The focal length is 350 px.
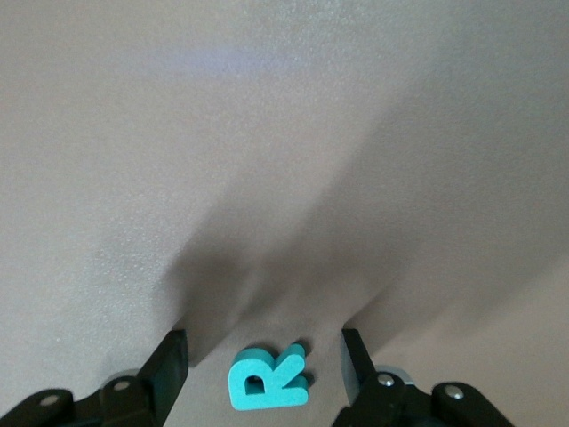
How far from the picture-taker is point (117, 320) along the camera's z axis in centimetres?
15.1

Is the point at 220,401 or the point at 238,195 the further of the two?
the point at 220,401

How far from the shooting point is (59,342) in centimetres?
15.3

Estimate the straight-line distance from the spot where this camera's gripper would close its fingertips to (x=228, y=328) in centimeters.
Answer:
2.1

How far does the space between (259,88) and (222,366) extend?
12.1 cm

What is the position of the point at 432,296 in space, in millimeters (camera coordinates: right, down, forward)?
(63, 35, 148)

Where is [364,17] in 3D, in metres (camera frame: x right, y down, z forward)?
(0.028, -0.072, 0.125)

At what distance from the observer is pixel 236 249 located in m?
0.144

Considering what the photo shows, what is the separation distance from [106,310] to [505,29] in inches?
7.70

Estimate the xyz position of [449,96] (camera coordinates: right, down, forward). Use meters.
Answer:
(0.062, -0.045, 0.131)

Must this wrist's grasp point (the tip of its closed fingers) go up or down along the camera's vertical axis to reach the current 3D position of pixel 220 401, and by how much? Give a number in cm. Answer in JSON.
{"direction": "down", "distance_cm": 2.8}

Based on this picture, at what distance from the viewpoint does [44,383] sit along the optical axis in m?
0.157

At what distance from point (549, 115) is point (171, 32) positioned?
14.8 centimetres

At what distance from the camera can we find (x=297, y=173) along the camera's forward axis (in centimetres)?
13.7

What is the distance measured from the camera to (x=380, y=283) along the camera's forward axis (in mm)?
147

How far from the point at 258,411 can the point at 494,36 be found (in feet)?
0.609

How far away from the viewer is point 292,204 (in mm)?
140

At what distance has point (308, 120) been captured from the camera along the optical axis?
133 millimetres

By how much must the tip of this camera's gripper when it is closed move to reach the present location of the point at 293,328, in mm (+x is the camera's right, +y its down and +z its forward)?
(14, -10, -12)

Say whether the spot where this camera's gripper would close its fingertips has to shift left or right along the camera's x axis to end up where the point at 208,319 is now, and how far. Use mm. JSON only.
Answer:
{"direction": "left", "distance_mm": 23}

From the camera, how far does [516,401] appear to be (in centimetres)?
15.9

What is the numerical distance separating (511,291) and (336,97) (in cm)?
11.2

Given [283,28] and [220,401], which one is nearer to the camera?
[283,28]

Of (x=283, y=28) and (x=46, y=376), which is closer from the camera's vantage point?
(x=283, y=28)
